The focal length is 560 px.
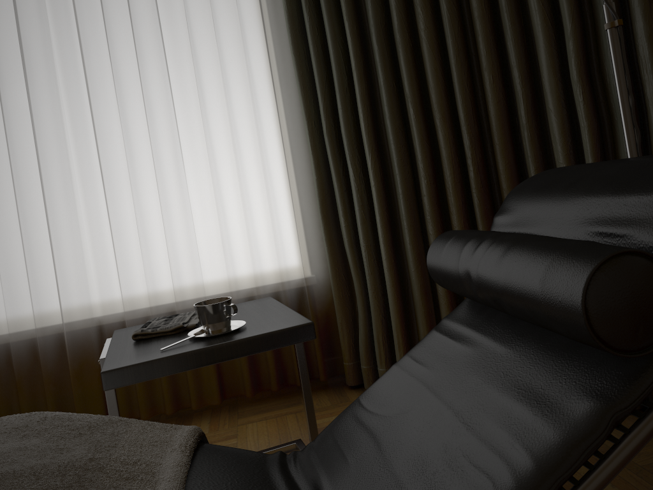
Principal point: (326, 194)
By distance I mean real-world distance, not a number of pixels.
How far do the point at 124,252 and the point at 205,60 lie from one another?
87cm

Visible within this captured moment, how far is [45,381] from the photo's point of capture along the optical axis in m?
2.23

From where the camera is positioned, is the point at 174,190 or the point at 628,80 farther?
the point at 174,190

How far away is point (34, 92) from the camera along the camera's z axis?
2.27 meters

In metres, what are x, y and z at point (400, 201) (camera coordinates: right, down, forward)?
(0.27, 0.03, 2.10)

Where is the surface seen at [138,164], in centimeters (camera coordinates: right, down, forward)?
(-78, -12, 234)

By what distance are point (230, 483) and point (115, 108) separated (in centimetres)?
177

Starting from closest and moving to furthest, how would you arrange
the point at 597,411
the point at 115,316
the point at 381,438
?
the point at 597,411
the point at 381,438
the point at 115,316

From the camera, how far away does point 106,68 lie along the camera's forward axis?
2338 millimetres

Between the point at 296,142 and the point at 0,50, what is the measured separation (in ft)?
4.08

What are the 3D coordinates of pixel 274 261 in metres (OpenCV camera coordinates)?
(-0.22, 0.29, 2.43)

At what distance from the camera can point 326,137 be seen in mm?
2268

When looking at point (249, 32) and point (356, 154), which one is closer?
point (356, 154)

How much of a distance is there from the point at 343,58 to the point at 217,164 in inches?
27.1

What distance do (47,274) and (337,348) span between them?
1239 mm

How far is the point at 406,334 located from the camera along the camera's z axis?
2127 mm

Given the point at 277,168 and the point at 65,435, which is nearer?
the point at 65,435

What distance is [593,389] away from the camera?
2.31 feet

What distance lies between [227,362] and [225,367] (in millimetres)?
22

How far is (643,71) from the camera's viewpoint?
1628 millimetres

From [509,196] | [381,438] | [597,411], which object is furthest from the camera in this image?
[509,196]

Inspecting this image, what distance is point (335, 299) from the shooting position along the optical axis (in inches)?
92.9

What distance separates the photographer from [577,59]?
173 cm
